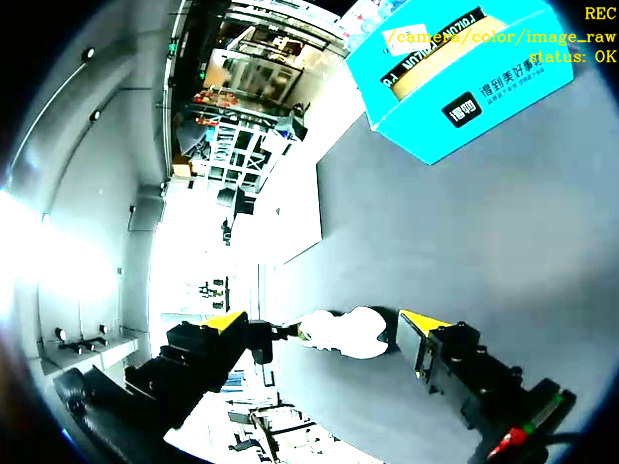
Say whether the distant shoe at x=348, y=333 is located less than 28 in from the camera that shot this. yep
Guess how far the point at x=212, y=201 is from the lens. around 184.2 in
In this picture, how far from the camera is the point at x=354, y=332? around 13.5 in
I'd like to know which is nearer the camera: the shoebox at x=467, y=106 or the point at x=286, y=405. the shoebox at x=467, y=106
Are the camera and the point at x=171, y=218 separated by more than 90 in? yep
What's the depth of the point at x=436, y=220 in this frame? around 12.3 in
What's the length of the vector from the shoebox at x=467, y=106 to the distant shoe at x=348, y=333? around 16.9 in
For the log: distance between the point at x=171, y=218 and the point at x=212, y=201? around 44.9 in
